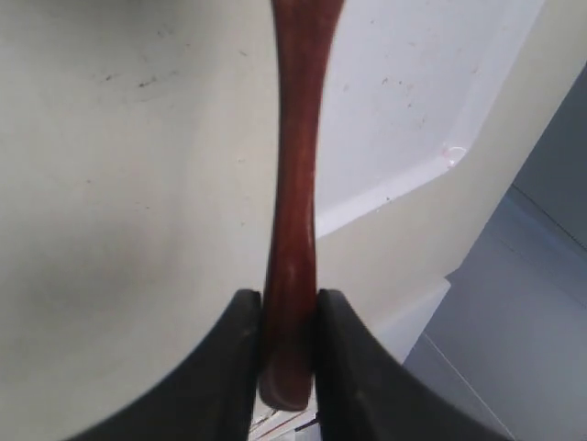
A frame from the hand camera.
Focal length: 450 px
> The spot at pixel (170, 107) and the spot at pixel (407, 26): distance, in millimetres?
143 millimetres
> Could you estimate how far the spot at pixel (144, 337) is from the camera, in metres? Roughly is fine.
0.32 metres
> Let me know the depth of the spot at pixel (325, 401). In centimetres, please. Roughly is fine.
10 centimetres
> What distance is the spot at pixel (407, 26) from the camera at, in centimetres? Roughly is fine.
26 centimetres
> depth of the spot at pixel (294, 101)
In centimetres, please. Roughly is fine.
10 centimetres
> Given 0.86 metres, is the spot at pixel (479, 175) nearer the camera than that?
Yes
